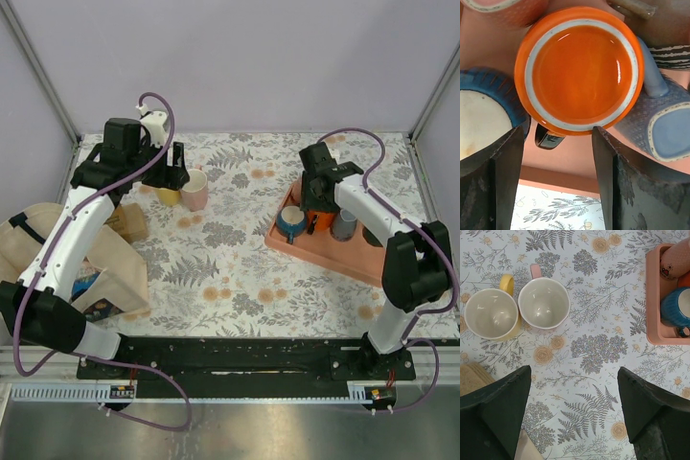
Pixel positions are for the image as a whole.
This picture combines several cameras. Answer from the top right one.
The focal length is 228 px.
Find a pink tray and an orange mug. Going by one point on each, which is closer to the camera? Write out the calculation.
Pink tray: at (568, 179), depth ≈ 25.2 cm
Orange mug: at (580, 72), depth ≈ 13.9 cm
Comparison: 13.9 < 25.2
Answer: orange mug
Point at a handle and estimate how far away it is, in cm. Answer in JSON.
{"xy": [545, 136], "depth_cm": 17.4}
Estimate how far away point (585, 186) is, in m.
0.251
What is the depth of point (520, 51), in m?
0.133
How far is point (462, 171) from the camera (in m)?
0.078
